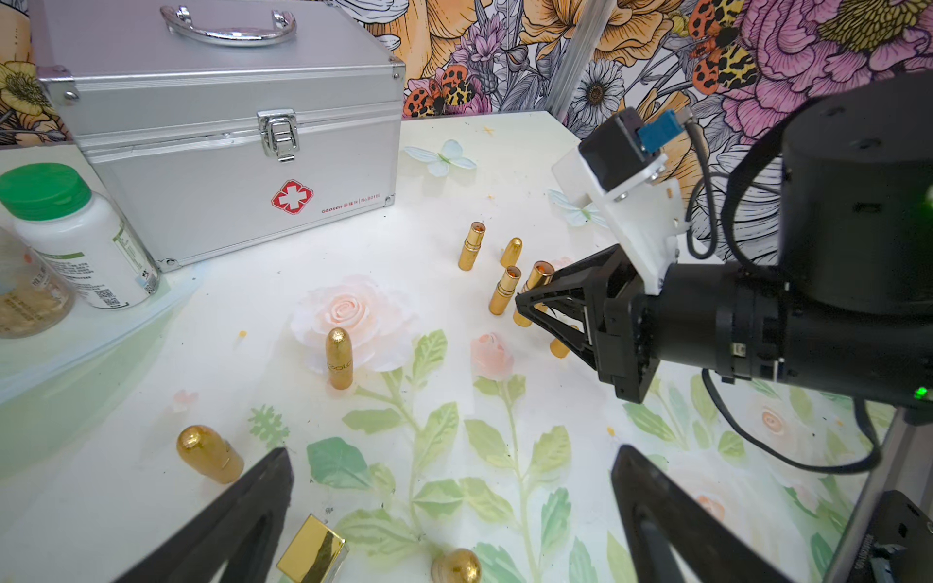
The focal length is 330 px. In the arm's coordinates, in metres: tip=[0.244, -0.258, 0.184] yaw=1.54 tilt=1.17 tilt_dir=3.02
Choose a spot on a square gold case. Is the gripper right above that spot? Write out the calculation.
Square gold case: pixel (313, 556)
Going straight down, the gripper lands at: (404, 528)
Error right in the image: about -0.048 m
Error up in the image: about -0.018 m
Image right, in the arm's axes = (cos(yaw), sin(yaw)) = (cos(1.54), sin(1.54)) = (0.031, 1.000)
Image up, in the arm's axes = (-sin(yaw), cos(yaw)) = (-1.000, 0.031)
Move = error right * image right + error up * image up = -0.048 * (0.031, 1.000) + (-0.018) * (-1.000, 0.031) = (0.017, -0.049) m
Goal = tip + move = (0.244, -0.258) + (0.017, -0.049) = (0.261, -0.307) m
Distance to move = sqrt(0.017^2 + (-0.049)^2) = 0.052 m
Lined up (within 0.02 m)? 0.052 >= 0.02, so no
